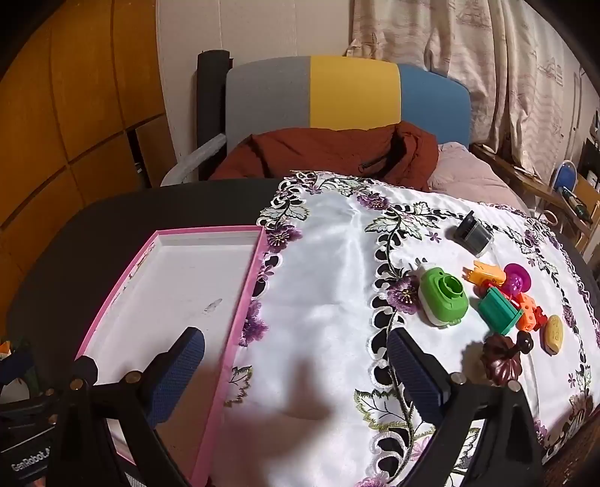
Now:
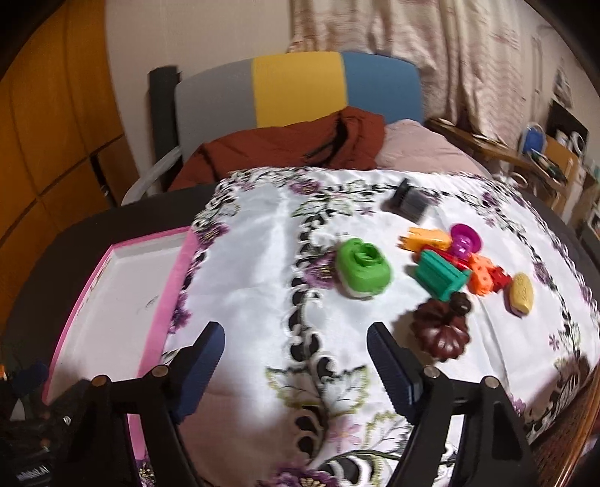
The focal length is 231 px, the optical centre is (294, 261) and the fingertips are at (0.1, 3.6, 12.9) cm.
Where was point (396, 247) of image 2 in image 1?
[462, 278]
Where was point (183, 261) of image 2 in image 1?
[255, 263]
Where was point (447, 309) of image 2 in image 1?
[512, 345]
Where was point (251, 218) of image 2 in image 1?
[324, 226]
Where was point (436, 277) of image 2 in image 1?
[499, 313]
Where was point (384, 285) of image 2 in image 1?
[461, 317]
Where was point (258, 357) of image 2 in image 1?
[345, 379]
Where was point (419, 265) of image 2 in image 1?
[483, 299]
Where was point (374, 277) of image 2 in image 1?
[456, 309]
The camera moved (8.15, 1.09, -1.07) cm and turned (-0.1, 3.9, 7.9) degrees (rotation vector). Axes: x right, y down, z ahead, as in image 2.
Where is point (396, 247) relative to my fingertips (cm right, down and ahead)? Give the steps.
Match in image 1: (462, 278)
Lens distortion: too large to triangulate
Depth ≈ 28.9 cm
Right of the camera ≈ 13.7 cm
Down from the camera ≈ -1.9 cm
From the fingertips = (right, down, depth) - fingertips = (13.7, -1.9, 28.9) - (0.1, 3.6, 12.9) = (13.6, -5.5, 16.0) cm
Between the fingers? no
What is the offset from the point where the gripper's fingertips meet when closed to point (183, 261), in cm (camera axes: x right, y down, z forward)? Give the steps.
Match in image 1: (255, 263)
Lens distortion: too large to triangulate
Depth ≈ 27.7 cm
Right of the camera ≈ -14.6 cm
Down from the camera ≈ 0.0 cm
From the fingertips = (right, down, depth) - fingertips = (-14.6, 0.0, 27.7) - (0.1, 3.6, 12.9) = (-14.7, -3.6, 14.8) cm
Between the fingers? no
